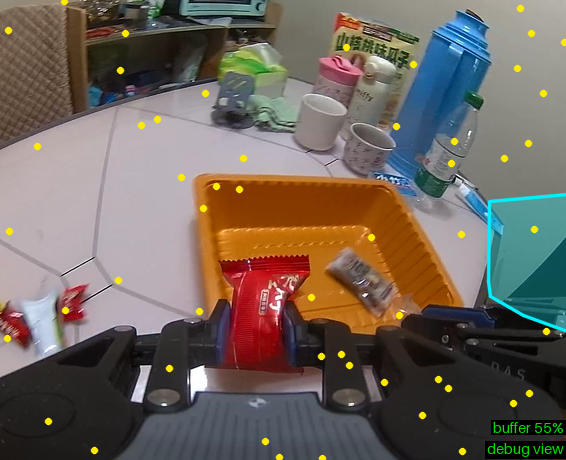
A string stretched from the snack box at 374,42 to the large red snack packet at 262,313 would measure 69.3 centimeters.
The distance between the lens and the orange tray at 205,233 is 29.5 centimeters.
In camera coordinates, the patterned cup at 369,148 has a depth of 51.1 centimeters.
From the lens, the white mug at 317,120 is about 53.1 centimeters away.
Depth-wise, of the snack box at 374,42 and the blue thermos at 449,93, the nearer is the blue thermos.
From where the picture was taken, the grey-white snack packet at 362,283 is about 35.7 centimeters away.
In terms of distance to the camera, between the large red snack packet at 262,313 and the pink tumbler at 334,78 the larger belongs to the pink tumbler.
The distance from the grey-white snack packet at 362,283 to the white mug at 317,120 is 30.8 centimeters.
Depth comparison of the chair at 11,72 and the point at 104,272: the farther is the chair at 11,72.
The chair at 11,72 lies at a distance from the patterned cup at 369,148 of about 111.0 centimeters.
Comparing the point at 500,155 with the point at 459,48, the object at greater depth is the point at 500,155.
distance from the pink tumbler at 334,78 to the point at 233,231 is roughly 39.3 centimeters
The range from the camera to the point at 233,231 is 39.4 centimeters.
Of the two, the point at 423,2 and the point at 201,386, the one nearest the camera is the point at 201,386.
